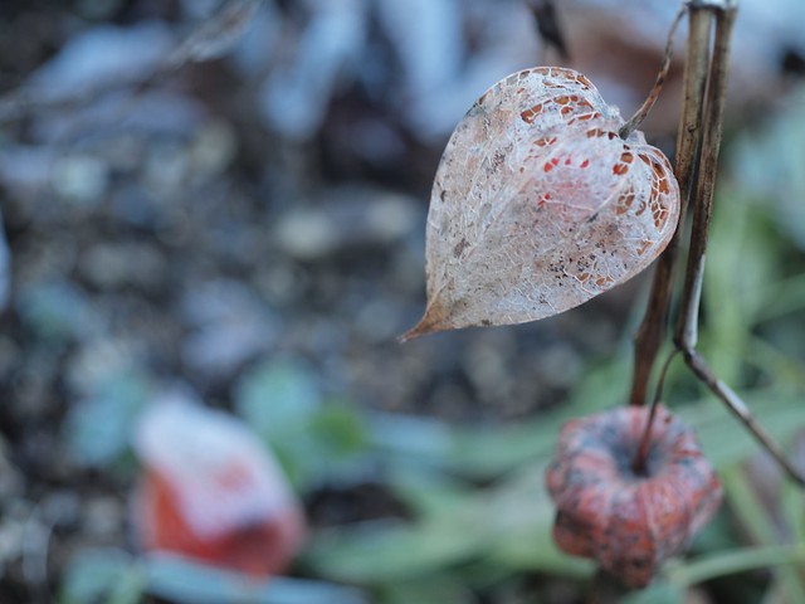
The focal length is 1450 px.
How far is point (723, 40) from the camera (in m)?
0.223
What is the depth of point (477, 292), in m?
0.233
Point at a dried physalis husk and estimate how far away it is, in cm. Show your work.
Pixel: (540, 204)
Endpoints: (409, 337), (620, 118)
Size in pixels = √((620 − 409)² + (337 − 118)²) = 304 px
True size ≈ 4.8 cm
Depth = focal length × true size ÷ size in pixels = 1450 × 4.8 ÷ 304 = 22.9 cm
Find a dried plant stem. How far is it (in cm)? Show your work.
Pixel: (657, 84)
Endpoints: (625, 139), (686, 5)
Size in pixels = √((686 − 625)² + (139 − 5)²) = 147 px
True size ≈ 2.3 cm
Depth = focal length × true size ÷ size in pixels = 1450 × 2.3 ÷ 147 = 22.7 cm
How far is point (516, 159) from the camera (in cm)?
22.8
